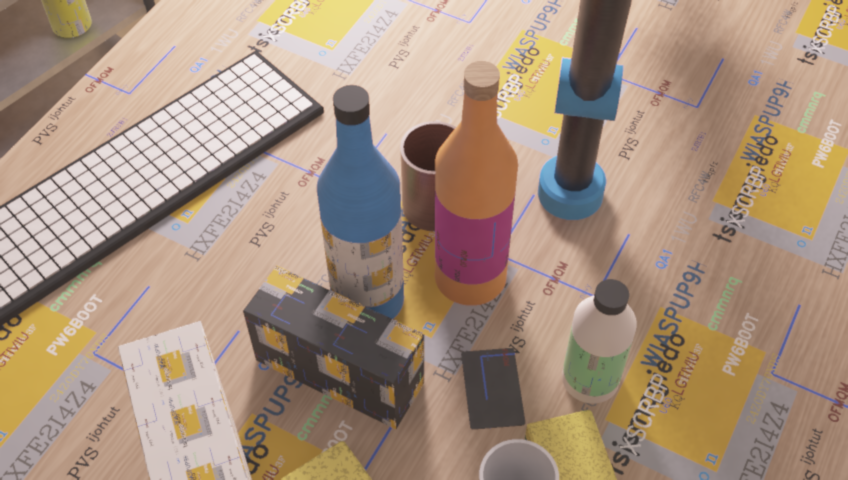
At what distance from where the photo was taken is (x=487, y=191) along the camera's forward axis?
961mm

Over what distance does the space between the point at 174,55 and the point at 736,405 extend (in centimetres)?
77.9

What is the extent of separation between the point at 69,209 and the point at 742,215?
73.6cm

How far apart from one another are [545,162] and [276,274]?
1.202 ft

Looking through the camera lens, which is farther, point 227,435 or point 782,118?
point 782,118

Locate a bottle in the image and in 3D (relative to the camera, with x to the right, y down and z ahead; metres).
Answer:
[361,211], at (-0.055, -0.025, 0.942)

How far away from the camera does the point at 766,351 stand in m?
1.080

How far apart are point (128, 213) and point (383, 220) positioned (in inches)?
13.76

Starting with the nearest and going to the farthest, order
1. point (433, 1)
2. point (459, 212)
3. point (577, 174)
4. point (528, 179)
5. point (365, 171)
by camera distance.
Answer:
1. point (365, 171)
2. point (459, 212)
3. point (577, 174)
4. point (528, 179)
5. point (433, 1)

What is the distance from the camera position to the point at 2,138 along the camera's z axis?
2.073 m

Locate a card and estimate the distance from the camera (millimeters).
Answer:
(492, 388), 1056 millimeters

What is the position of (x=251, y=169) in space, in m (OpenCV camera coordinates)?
(-0.196, -0.080, 1.220)

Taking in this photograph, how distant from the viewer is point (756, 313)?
43.55 inches

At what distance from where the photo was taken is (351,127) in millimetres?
883

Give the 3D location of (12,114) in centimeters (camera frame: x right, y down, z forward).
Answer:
(-80.9, -24.7, 210.9)

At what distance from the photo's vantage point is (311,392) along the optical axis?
1.055 m

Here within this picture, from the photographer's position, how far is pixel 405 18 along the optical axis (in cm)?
136.4

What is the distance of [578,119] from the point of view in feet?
3.494

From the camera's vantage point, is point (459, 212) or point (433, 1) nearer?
point (459, 212)
